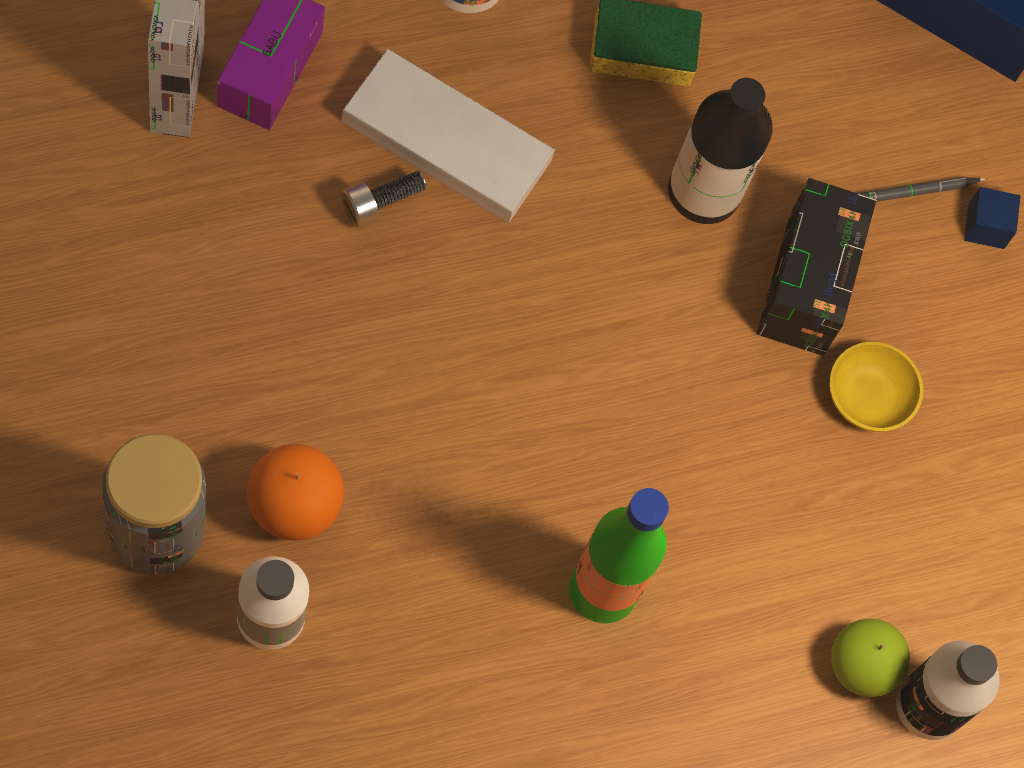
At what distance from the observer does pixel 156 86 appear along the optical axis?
2207mm

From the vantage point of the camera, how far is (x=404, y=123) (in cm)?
229.6

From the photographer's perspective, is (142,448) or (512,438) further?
(512,438)

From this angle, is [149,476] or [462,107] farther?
[462,107]

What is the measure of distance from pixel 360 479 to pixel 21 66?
49.1 cm

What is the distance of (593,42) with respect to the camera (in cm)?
236.3

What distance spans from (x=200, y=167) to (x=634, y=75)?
0.409 m

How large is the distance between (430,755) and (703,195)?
0.552 meters

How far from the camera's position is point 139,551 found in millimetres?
2088

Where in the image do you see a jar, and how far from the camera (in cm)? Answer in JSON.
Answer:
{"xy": [154, 503], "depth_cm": 202.9}

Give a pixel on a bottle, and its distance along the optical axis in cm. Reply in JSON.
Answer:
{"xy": [621, 558], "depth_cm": 203.6}

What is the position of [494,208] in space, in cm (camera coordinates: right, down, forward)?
(-1.6, -15.7, 229.2)

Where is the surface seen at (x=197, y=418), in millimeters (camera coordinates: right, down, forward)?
(-270, 30, 2202)

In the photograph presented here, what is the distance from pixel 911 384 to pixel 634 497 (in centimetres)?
40.5

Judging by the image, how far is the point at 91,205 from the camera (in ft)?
7.414

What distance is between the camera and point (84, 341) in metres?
2.214

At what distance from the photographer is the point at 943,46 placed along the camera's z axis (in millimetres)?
2421

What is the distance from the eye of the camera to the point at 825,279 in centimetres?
223.5

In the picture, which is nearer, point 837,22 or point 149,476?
point 149,476
